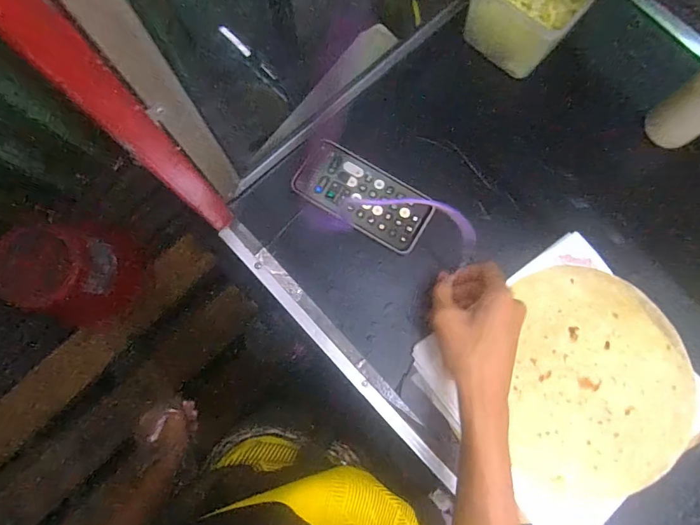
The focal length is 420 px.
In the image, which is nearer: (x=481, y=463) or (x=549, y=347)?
(x=481, y=463)

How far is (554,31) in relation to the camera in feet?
1.65

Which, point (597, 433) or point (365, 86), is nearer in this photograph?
point (597, 433)

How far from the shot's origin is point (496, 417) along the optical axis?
376 millimetres

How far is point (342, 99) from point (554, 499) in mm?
521

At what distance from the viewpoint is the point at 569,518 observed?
1.446 feet

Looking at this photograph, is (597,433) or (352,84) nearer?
(597,433)

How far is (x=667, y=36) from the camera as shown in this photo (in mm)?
565

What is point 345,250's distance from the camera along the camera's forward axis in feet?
1.70

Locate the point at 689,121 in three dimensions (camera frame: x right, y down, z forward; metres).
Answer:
(0.396, -0.165, 0.484)

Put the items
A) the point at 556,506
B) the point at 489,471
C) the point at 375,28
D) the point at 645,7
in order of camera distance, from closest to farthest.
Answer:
the point at 489,471 < the point at 556,506 < the point at 375,28 < the point at 645,7

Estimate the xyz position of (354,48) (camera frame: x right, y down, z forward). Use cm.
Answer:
(0.6, -26.7, 52.7)

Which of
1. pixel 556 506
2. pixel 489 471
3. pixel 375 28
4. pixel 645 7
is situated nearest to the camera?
pixel 489 471

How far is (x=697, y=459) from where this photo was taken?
0.45m

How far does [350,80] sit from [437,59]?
0.13 metres

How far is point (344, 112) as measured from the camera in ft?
1.78

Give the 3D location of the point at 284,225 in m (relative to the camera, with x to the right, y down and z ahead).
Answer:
(-0.081, -0.045, 0.522)

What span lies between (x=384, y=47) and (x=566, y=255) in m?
0.34

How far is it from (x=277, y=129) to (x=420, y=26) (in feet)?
0.76

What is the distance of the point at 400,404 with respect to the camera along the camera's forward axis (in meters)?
0.48

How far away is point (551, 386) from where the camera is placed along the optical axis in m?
0.47

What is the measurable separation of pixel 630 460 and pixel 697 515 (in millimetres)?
87

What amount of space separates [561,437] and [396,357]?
199 millimetres
